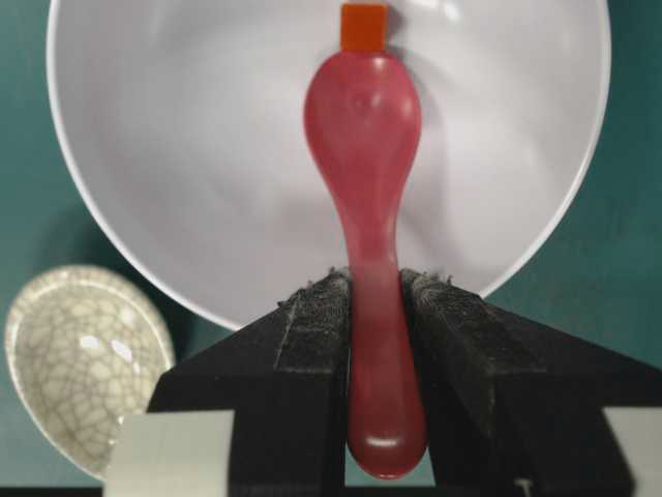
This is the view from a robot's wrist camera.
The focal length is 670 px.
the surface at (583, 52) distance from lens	0.184 m
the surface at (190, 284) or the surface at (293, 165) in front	the surface at (190, 284)
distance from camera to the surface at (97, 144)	0.196 m
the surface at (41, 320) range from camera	0.252 m
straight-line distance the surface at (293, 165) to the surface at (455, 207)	0.060 m
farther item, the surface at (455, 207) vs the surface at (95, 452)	the surface at (95, 452)
